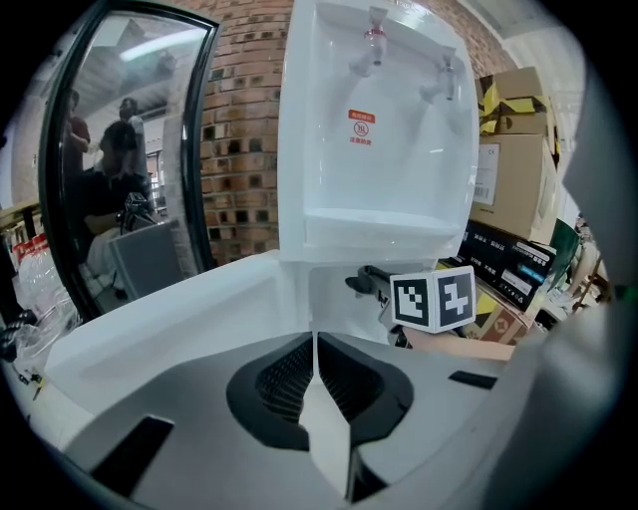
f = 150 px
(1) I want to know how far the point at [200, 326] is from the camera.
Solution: 4.5 in
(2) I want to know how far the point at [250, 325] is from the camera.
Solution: 6.5 in
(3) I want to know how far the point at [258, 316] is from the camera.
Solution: 6.7 in
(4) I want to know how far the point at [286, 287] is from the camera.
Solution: 7.4 in
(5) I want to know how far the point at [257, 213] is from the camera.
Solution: 17.8 in
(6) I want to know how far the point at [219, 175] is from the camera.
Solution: 15.0 in
